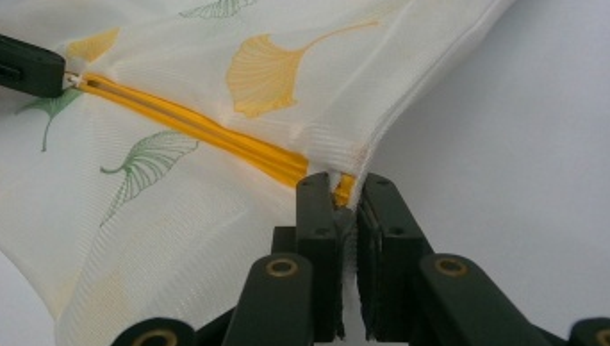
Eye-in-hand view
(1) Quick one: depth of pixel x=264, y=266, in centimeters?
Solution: Roughly 7.1 centimeters.
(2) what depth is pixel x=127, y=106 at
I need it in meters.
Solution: Around 0.212 meters.
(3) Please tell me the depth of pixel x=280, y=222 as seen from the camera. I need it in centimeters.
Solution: I'd say 14.6 centimeters.
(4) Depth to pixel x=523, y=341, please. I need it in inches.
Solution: It's 2.0 inches away.
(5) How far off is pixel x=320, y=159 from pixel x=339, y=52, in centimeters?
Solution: My estimate is 7.5 centimeters.
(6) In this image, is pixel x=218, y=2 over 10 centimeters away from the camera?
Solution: yes
